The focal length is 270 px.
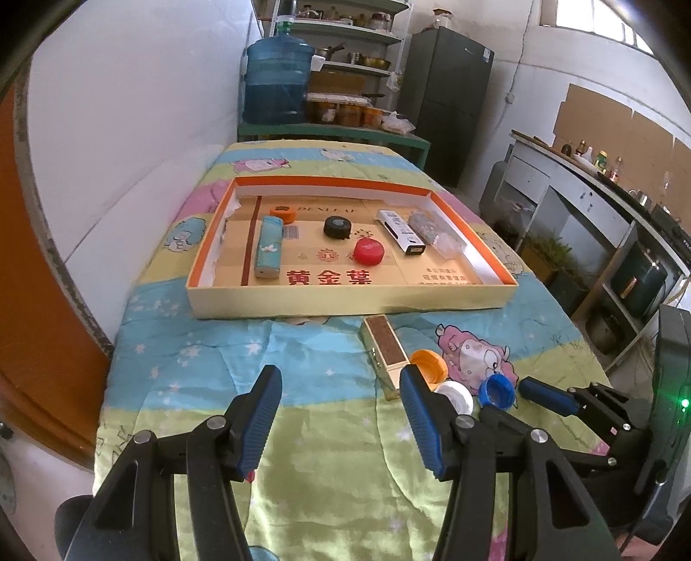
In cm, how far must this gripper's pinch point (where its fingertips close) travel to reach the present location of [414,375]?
3.9

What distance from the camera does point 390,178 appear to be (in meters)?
0.482

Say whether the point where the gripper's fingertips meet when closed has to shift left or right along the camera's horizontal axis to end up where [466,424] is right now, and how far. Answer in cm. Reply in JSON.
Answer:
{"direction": "right", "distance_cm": 4.0}

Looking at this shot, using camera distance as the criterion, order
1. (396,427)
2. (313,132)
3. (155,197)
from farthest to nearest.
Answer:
(313,132)
(155,197)
(396,427)

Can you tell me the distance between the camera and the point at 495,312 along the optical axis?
0.788 ft

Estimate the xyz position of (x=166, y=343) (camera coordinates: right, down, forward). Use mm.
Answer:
(-131, 31, 164)

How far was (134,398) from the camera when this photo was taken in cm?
12.9

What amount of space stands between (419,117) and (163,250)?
2.080 meters

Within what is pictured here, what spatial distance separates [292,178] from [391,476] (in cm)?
35.2

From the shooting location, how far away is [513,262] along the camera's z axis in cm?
33.0

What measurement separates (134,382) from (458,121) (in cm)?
241.5

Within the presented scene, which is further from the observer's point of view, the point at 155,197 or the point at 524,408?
the point at 155,197

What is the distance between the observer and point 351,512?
11.1cm

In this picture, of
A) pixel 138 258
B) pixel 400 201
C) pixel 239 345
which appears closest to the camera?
pixel 239 345

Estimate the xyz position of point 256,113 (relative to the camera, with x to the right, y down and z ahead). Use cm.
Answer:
(-33.4, -73.0, 80.0)

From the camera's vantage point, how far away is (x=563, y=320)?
0.256 meters

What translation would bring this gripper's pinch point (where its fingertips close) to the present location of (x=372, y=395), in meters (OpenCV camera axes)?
(0.020, 0.027, 0.035)

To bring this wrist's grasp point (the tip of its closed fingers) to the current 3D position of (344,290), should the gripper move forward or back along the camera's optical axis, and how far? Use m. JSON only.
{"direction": "forward", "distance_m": 0.057}

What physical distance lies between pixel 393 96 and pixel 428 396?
7.492 feet

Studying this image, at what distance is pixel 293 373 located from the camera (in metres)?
0.167

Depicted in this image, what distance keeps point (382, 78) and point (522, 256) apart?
1723 millimetres

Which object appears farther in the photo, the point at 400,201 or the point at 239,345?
the point at 400,201

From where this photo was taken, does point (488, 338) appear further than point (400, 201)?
No

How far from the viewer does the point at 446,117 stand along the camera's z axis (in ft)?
5.306

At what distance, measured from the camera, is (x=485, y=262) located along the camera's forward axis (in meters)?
0.274

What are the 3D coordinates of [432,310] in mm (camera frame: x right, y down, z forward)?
(80, 8, 224)

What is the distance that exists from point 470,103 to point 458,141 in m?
0.379
